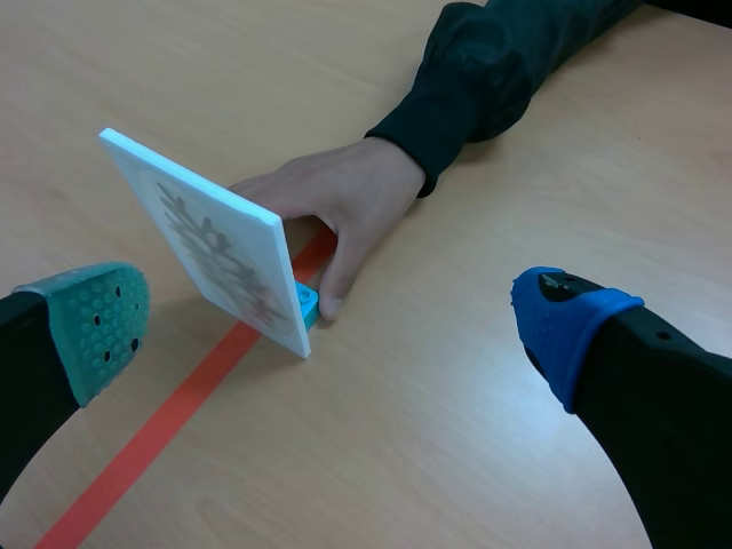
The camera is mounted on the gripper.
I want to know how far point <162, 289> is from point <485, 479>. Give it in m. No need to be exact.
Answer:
0.25
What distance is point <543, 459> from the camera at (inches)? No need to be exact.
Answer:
10
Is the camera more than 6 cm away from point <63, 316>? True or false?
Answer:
True
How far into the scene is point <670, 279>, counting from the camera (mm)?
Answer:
320
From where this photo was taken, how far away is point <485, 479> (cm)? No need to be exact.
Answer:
26
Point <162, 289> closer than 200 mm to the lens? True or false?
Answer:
False
